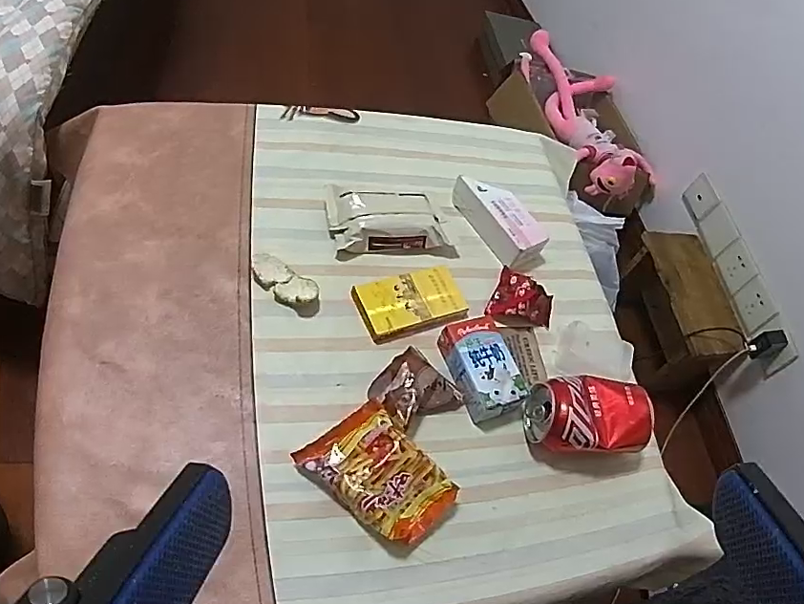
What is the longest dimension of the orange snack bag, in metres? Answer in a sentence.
The longest side of the orange snack bag is approximately 0.099m.

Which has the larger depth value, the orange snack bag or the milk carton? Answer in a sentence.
Comparing how far the orange snack bag and the milk carton are from the camera, the farther is the milk carton.

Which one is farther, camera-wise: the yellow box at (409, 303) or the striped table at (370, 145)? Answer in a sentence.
Of the yellow box at (409, 303) and the striped table, the more distant from the viewpoint is the striped table.

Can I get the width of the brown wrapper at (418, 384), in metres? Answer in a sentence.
From the image, the width of the brown wrapper at (418, 384) is estimated at 0.050m.

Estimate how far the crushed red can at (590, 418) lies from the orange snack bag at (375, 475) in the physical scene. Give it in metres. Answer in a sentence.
The straight-line distance between the orange snack bag and the crushed red can is 0.179m.

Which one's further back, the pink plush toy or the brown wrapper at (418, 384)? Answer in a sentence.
Checking the pink plush toy against the brown wrapper at (418, 384), the farther from the camera turns out to be the pink plush toy.

